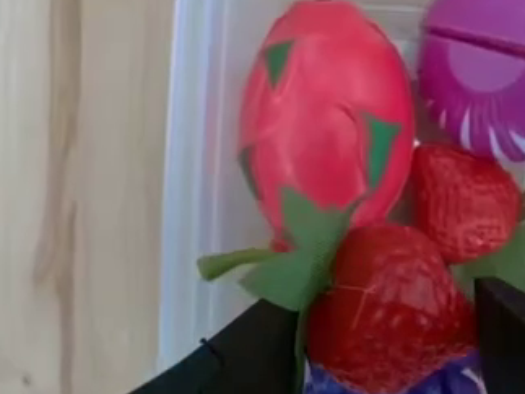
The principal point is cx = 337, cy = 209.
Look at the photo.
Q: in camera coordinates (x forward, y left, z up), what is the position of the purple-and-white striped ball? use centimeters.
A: (12.8, -4.5, 3.9)
